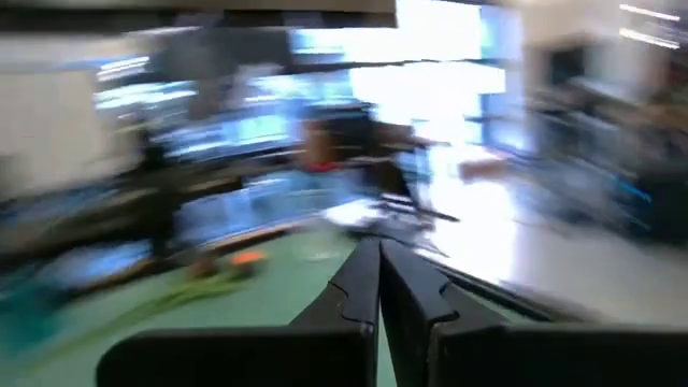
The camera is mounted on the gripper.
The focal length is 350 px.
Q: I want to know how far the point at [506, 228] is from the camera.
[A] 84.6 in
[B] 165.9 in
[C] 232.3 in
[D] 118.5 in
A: [D]
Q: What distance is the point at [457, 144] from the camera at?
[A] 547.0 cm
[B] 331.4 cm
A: [B]
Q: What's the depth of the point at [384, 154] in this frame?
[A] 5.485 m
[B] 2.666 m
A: [B]
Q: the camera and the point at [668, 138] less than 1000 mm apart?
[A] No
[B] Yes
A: [A]
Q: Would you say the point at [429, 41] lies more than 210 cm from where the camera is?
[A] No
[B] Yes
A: [B]
